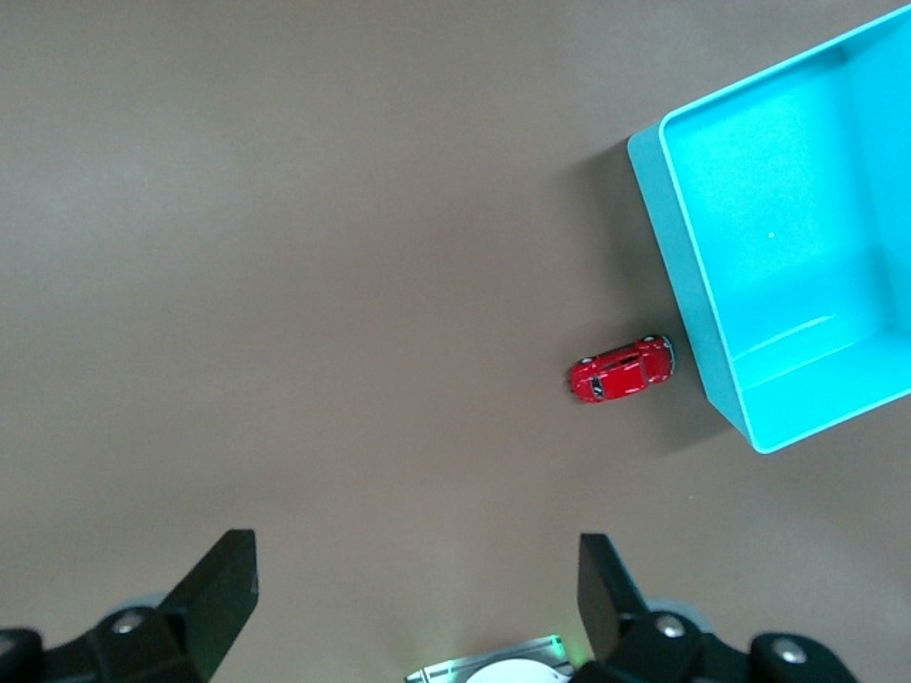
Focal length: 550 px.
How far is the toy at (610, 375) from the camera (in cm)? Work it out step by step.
Actual size ≈ 11.1 cm
Edge pixels: (572, 389), (674, 354)
Size in pixels = √((674 - 572)² + (389 - 354)²) = 108 px
Distance = focal length × actual size / size in pixels = 550 × 11.1 / 108 = 56.5 cm
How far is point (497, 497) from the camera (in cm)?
61.5
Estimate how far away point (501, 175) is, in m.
0.52
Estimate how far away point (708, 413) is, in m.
0.61
